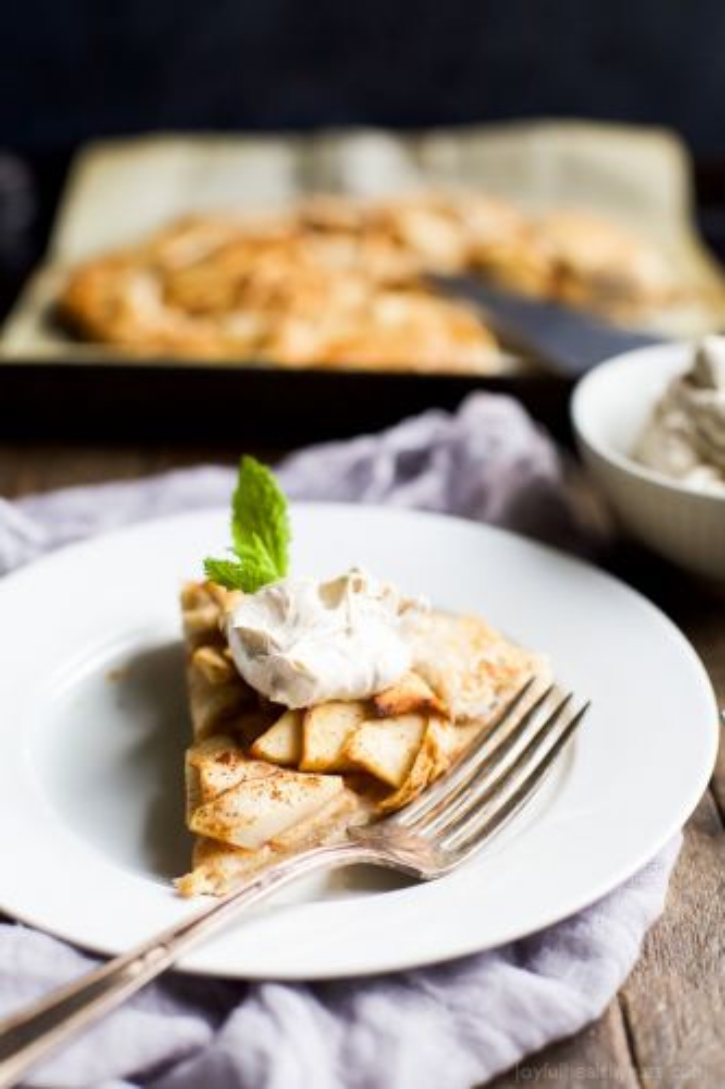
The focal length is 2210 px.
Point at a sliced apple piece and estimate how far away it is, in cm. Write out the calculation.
Pixel: (264, 806)
Edge pixels: (192, 830), (342, 782)
Apparent size = sqrt((342 - 192)^2 + (830 - 782)^2) = 157 px
Physical size ≈ 4.2 cm
Depth = focal length * physical size / apparent size = 2210 * 4.2 / 157 = 59.1 cm
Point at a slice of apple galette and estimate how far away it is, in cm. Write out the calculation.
Pixel: (316, 698)
Edge pixels: (181, 889), (395, 589)
Apparent size = sqrt((395 - 181)^2 + (889 - 589)^2) = 369 px
Physical size ≈ 10.3 cm
Depth = focal length * physical size / apparent size = 2210 * 10.3 / 369 = 61.7 cm
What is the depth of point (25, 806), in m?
0.599
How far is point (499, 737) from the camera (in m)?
0.624
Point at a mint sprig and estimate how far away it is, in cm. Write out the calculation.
Pixel: (255, 532)
Edge pixels: (247, 593), (262, 465)
Apparent size = sqrt((262 - 247)^2 + (593 - 465)^2) = 129 px
Physical size ≈ 3.8 cm
Depth = focal length * physical size / apparent size = 2210 * 3.8 / 129 = 65.1 cm
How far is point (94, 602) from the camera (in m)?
0.703
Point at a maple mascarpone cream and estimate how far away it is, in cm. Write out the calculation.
Pixel: (323, 639)
Edge pixels: (229, 647), (423, 623)
Apparent size = sqrt((423 - 229)^2 + (647 - 623)^2) = 195 px
Physical size ≈ 5.5 cm
Depth = focal length * physical size / apparent size = 2210 * 5.5 / 195 = 62.3 cm
